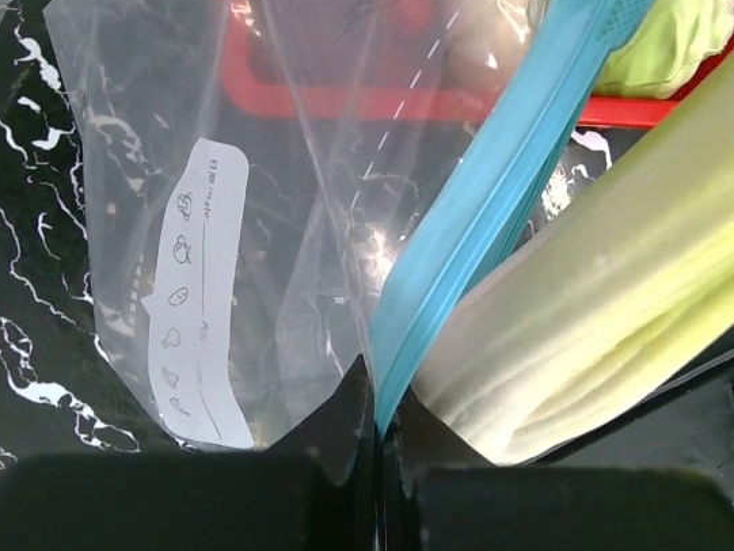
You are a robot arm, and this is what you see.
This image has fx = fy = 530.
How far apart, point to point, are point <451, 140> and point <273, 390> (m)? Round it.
about 0.19 meters

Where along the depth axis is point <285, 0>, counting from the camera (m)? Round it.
about 0.31 meters

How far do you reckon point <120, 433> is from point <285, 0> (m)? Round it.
about 0.28 meters

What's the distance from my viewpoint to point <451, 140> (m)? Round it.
about 0.31 meters

